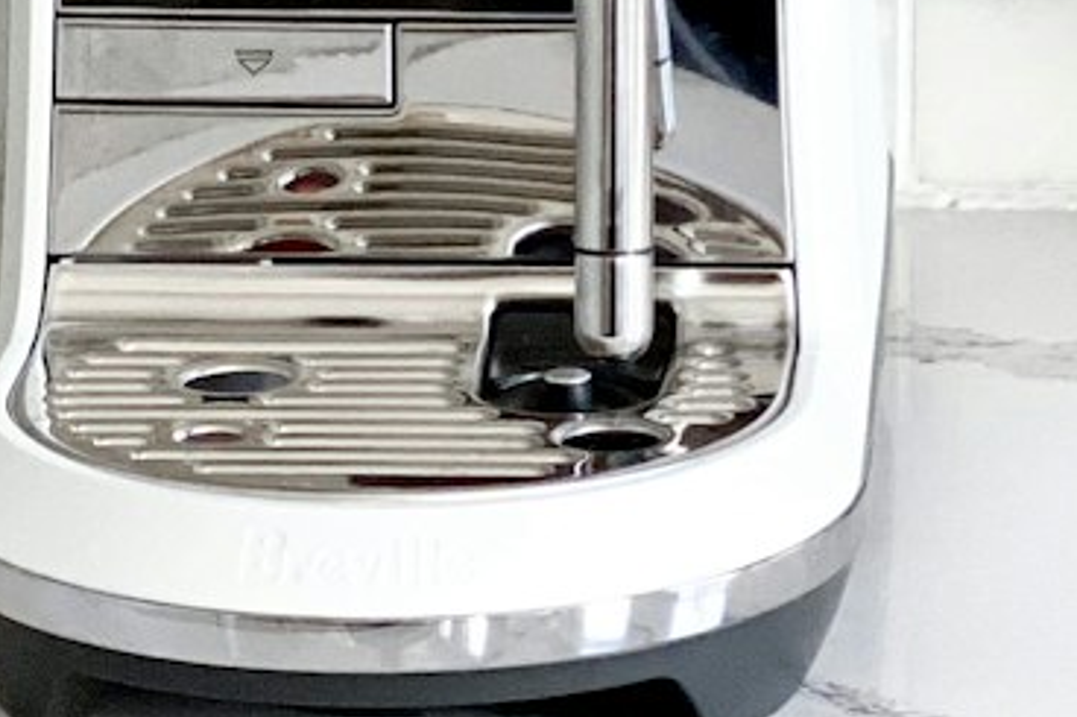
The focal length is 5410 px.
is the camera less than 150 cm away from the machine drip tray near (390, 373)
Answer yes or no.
yes

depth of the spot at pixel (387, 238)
approximately 98.0 cm

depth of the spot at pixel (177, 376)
approximately 95.8 cm

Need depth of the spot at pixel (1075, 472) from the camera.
approximately 106.2 cm

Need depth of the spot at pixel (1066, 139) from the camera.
approximately 122.0 cm

